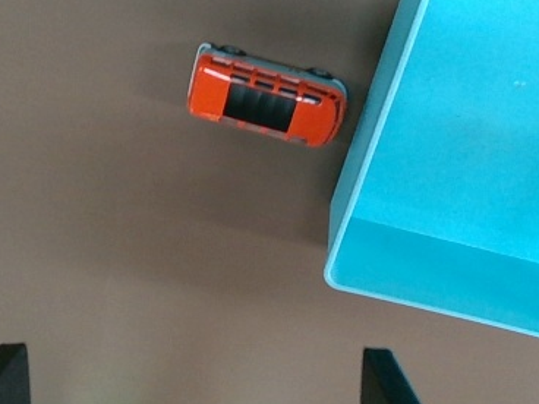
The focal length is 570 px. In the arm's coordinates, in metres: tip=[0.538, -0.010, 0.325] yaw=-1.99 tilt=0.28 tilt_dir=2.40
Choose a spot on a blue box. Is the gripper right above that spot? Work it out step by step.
Blue box: pixel (519, 191)
Spot straight below the gripper: (253, 96)
Gap right in the image ≈ 0.225 m
Gap up in the image ≈ -0.095 m
Image right, in the arm's axes = (cos(yaw), sin(yaw)) = (cos(-1.99), sin(-1.99)) = (-0.407, -0.913)
Image up, in the arm's axes = (-sin(yaw), cos(yaw)) = (0.913, -0.407)
Move = gap right * image right + gap up * image up = 0.225 * (-0.407, -0.913) + (-0.095) * (0.913, -0.407) = (-0.178, -0.167) m
Target = tip + move = (0.538, -0.010) + (-0.178, -0.167) = (0.360, -0.177) m
Length of the move = sqrt((-0.178)^2 + (-0.167)^2) = 0.244 m
Lined up (within 0.02 m)? 0.244 >= 0.02, so no
